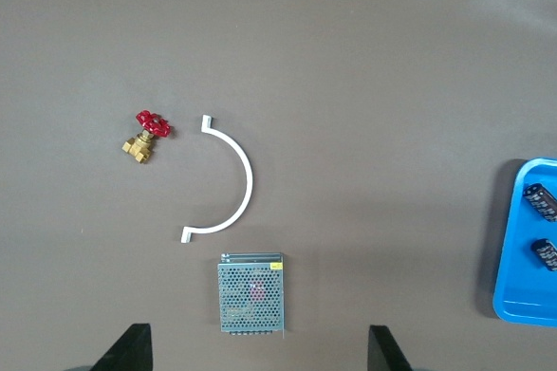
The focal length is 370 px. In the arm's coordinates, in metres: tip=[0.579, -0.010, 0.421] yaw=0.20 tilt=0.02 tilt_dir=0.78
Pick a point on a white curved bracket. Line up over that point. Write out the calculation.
White curved bracket: pixel (207, 120)
Spot straight below the gripper: (271, 225)
Gap right in the picture ≈ -0.093 m
Gap up in the picture ≈ 0.162 m
Picture right, in the arm's axes = (cos(yaw), sin(yaw)) = (cos(0.20), sin(0.20)) = (0.980, 0.199)
Picture up, in the arm's axes = (-sin(yaw), cos(yaw)) = (-0.199, 0.980)
Move = gap right · picture right + gap up · picture up = -0.093 · (0.980, 0.199) + 0.162 · (-0.199, 0.980) = (-0.123, 0.140) m
New position = tip + move = (0.579, -0.010) + (-0.123, 0.140) = (0.456, 0.130) m
Distance to move = √((-0.123)² + 0.140²) = 0.186 m
Lined up to begin with (within 0.02 m)? 0.186 ≥ 0.02, so no
